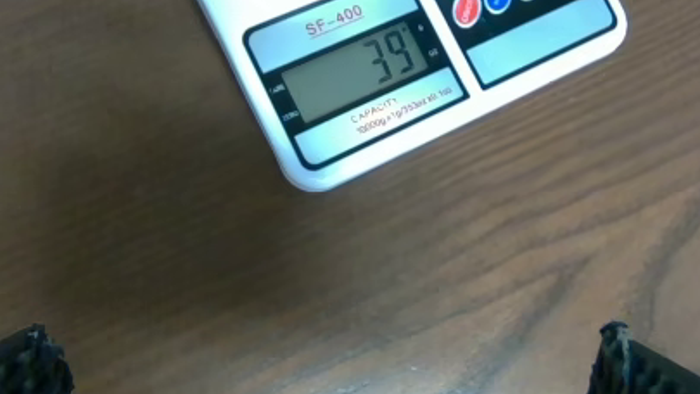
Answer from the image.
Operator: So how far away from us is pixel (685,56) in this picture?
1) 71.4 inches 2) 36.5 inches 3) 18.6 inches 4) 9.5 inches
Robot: 4)
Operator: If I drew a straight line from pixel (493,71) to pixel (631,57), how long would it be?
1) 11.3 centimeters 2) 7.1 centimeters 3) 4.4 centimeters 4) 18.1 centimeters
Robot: 2)
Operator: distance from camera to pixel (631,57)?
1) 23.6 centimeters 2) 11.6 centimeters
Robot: 1)
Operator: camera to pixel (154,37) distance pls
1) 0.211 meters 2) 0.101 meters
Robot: 1)
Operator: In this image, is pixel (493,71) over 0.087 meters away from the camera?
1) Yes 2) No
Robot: 1)
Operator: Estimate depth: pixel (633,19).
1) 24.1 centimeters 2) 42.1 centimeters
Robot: 1)
